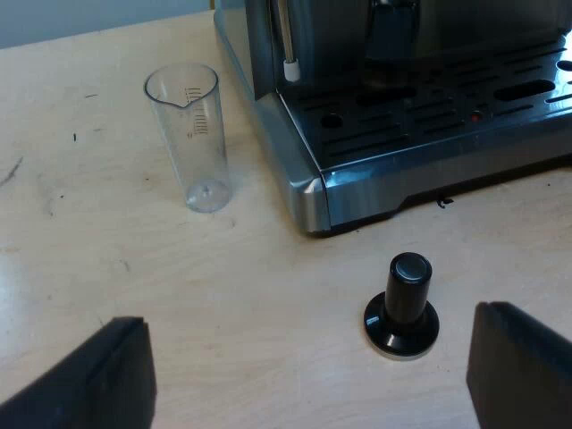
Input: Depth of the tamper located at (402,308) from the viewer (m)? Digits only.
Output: 0.333
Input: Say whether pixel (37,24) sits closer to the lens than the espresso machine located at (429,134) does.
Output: No.
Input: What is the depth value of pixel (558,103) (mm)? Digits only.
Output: 443
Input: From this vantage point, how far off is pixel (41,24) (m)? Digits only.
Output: 0.780
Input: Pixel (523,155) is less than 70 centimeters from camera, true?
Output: Yes.
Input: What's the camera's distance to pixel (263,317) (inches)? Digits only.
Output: 15.1
